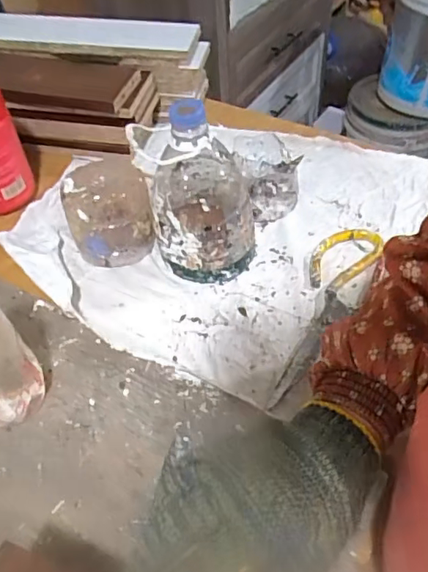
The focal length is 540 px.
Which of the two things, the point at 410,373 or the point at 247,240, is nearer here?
the point at 410,373

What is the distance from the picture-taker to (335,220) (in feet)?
1.968

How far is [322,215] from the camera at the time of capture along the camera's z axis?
605 millimetres

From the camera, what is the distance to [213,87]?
54.10 inches

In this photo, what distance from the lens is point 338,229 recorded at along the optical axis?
590 mm

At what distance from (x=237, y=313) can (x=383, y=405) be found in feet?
0.729

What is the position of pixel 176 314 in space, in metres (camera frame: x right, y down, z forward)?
(-0.036, 0.029, 0.528)

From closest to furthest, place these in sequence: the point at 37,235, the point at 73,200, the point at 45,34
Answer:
the point at 73,200
the point at 37,235
the point at 45,34

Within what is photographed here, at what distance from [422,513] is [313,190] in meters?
0.431

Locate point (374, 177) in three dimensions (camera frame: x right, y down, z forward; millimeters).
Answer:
(194, -128, 655)

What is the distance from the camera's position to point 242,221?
516 mm

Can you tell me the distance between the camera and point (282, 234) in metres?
0.594

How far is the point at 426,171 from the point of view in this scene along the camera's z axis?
2.151 ft

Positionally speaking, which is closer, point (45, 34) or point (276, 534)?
point (276, 534)

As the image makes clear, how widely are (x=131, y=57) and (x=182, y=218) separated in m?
0.323

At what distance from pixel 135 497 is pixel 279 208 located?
1.140ft

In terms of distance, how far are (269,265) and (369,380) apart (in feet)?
0.838

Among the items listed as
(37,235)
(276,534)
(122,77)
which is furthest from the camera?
(122,77)

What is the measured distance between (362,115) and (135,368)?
1.244 metres

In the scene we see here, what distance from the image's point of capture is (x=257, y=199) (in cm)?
59.3

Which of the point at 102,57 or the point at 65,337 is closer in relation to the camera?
the point at 65,337

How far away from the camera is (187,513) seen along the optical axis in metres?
0.263

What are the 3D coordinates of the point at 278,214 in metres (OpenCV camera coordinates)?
(0.073, -0.078, 0.609)
